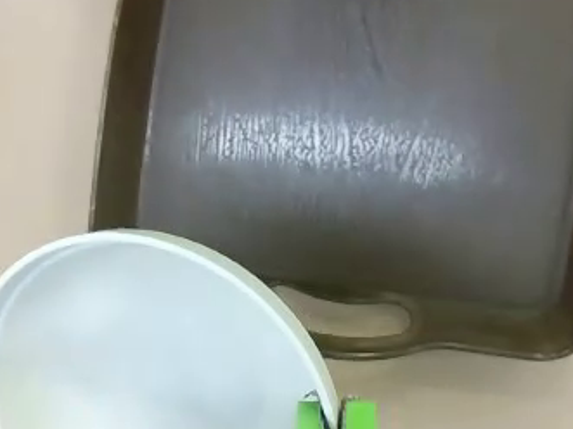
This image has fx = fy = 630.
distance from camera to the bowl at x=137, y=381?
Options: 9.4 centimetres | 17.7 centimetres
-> 17.7 centimetres
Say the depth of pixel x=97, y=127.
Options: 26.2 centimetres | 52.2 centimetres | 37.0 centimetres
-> 37.0 centimetres
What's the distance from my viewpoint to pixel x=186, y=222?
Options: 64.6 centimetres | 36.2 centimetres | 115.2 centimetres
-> 36.2 centimetres
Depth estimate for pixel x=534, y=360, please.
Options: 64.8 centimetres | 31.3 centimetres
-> 31.3 centimetres
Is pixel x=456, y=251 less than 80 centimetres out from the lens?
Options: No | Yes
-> Yes
